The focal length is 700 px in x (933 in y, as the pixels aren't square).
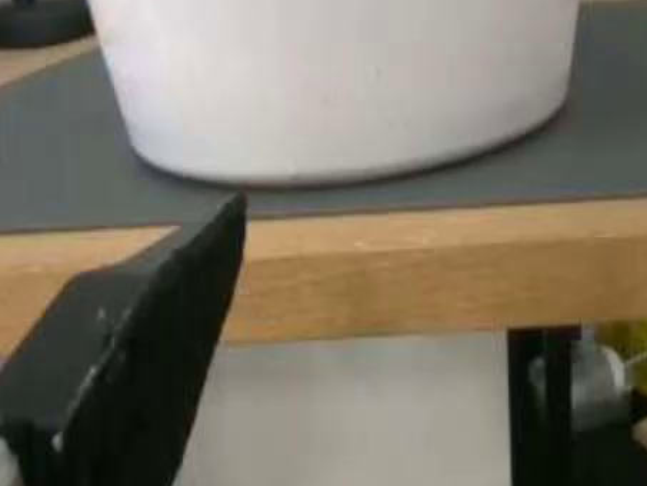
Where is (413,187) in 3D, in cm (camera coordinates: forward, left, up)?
(23.8, -3.2, 1.4)

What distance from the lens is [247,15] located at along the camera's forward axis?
0.227m

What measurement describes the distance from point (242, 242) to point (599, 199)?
12.8 cm

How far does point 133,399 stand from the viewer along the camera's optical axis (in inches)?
3.91

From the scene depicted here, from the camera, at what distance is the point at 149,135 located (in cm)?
28.1

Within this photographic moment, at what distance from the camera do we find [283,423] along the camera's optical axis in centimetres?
106.1

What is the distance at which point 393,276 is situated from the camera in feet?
0.684

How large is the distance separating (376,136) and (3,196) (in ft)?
0.488

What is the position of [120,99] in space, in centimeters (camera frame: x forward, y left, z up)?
(29.0, 7.7, 4.2)

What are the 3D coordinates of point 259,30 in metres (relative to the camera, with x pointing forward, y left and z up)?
(0.228, 0.019, 0.051)

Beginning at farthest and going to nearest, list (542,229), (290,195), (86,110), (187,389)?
1. (86,110)
2. (290,195)
3. (542,229)
4. (187,389)

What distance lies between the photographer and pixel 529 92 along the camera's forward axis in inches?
9.95

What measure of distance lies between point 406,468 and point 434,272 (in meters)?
0.878

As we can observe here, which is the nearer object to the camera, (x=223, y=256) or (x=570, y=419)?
(x=223, y=256)

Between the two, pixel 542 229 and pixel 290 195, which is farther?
pixel 290 195

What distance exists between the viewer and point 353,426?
1.042 meters

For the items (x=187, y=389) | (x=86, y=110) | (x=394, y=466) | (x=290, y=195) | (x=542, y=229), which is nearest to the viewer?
(x=187, y=389)

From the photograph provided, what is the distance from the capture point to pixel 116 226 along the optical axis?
24.9 cm

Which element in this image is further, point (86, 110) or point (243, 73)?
point (86, 110)

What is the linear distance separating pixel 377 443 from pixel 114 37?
0.836 m

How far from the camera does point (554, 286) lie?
0.654 ft

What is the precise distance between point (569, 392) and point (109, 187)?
41.23 inches

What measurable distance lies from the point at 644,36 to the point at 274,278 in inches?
11.87
